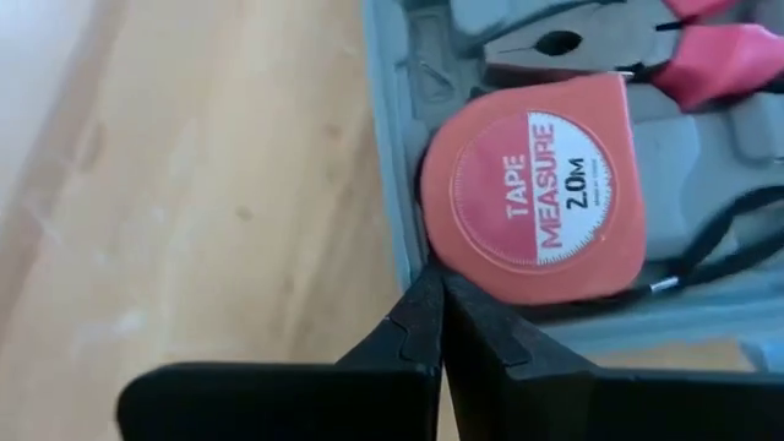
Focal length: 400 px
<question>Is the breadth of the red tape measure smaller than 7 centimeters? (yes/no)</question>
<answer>Yes.</answer>
